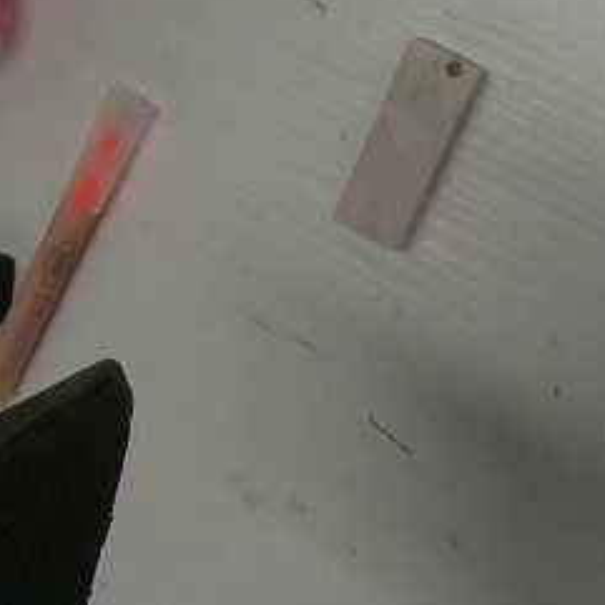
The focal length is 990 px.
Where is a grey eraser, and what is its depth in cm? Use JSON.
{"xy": [407, 144], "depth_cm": 26.0}
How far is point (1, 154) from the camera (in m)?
0.304
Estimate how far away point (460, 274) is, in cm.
27.5
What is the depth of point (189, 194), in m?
0.291
